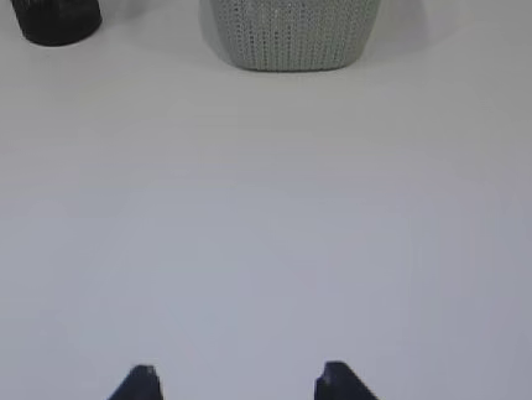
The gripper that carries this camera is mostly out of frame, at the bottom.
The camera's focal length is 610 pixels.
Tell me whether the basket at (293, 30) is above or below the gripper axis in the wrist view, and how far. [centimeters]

3.3 up

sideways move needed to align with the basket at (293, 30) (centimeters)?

5.7 right

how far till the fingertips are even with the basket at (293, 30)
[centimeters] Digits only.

42.9

